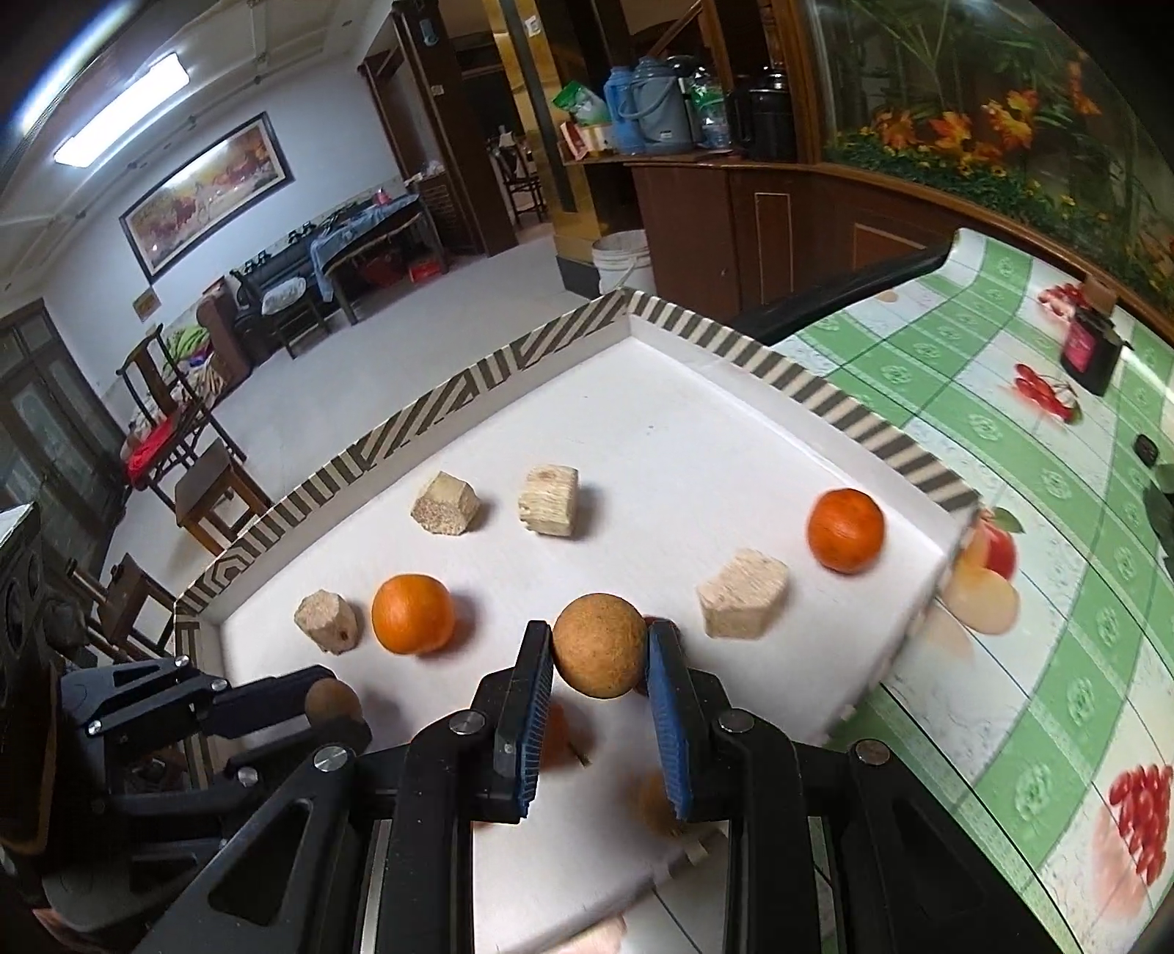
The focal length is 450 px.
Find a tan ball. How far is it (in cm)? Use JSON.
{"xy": [599, 644], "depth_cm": 10.7}
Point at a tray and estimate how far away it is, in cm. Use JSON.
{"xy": [734, 346], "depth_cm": 20.5}
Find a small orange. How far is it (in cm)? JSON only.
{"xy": [845, 530], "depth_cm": 14.5}
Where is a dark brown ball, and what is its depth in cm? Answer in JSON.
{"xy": [332, 703], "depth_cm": 13.1}
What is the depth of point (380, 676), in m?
0.169
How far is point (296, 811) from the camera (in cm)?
5.1
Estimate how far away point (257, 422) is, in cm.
237.7
